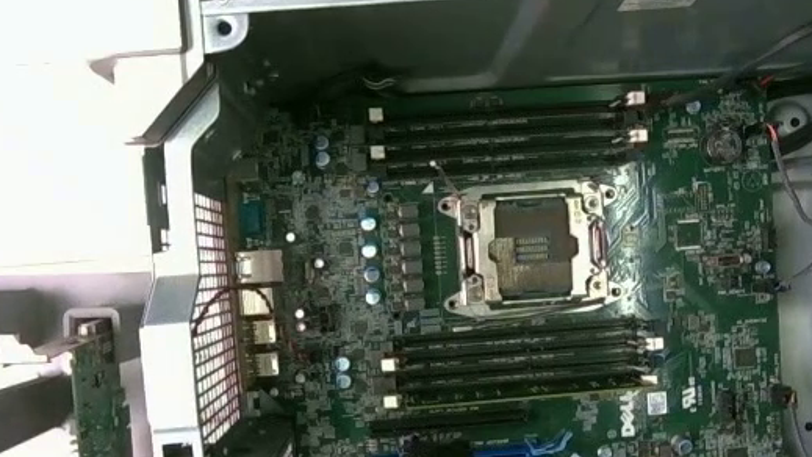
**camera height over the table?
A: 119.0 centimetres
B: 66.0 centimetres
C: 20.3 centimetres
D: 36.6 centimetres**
D

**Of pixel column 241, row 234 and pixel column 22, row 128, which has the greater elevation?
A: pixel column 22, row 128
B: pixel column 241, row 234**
B

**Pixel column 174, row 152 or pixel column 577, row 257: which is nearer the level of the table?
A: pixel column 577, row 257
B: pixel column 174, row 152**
A

